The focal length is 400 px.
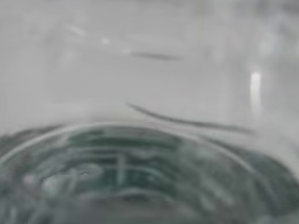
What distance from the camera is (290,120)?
1.006 ft

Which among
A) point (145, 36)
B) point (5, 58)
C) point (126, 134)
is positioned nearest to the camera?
point (126, 134)

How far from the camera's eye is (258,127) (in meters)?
0.29

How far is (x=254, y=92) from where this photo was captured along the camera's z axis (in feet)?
1.12

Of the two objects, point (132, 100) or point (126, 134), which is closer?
point (126, 134)

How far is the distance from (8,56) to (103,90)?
3.91 inches

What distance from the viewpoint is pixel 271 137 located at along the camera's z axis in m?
0.28

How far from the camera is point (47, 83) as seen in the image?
315mm

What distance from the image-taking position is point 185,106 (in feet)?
1.01

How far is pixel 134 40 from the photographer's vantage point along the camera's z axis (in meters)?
0.41

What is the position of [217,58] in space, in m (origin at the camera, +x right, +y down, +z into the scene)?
(0.064, -0.051, 0.395)

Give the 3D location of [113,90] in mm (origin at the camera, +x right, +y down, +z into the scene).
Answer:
(-28, -17, 316)

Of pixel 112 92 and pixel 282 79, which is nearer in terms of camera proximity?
pixel 112 92

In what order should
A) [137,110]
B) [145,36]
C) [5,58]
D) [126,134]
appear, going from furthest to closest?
[145,36] → [5,58] → [137,110] → [126,134]

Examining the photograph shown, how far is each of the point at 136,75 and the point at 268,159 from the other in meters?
0.13

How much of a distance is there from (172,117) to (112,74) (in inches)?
3.06

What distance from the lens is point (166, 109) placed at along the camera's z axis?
0.987ft

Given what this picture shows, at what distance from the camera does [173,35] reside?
425 millimetres

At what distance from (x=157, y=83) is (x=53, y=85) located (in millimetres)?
85

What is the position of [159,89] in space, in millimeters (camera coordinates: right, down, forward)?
(7, -18, 326)

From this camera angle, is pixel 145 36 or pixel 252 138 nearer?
pixel 252 138

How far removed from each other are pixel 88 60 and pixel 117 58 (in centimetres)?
2.8

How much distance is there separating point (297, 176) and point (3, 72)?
0.754ft
